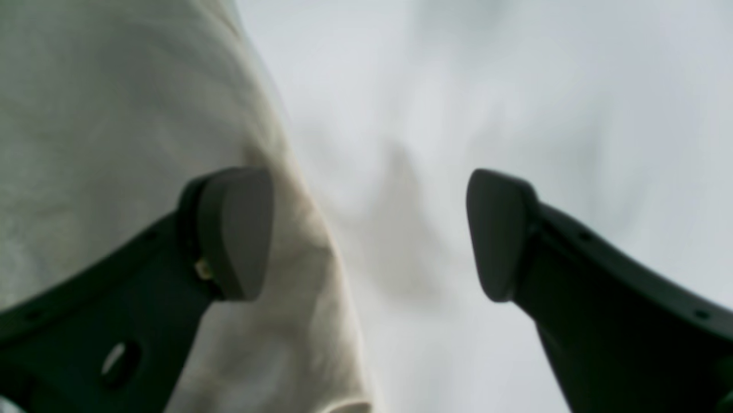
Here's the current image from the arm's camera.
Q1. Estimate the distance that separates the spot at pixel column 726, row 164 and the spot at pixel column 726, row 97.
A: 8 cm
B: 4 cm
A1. B: 4 cm

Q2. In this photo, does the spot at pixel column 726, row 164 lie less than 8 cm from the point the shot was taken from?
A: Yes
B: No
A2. B: No

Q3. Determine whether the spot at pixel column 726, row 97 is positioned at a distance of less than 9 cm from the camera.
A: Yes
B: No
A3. B: No

